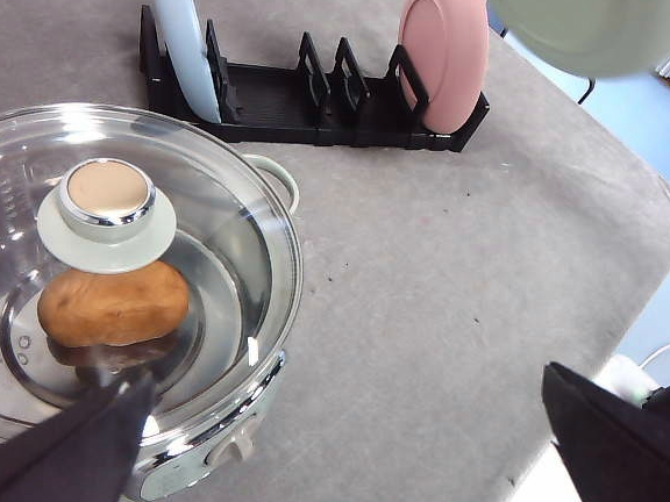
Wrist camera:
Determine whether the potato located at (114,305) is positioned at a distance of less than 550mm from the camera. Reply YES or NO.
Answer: YES
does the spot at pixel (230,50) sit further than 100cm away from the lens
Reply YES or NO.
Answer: NO
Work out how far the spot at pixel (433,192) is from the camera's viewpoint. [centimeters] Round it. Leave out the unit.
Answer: 67
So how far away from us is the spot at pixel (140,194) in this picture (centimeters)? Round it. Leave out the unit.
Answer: 29
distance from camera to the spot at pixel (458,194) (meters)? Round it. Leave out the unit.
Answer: 0.68
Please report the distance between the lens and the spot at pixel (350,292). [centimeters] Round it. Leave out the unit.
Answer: 54
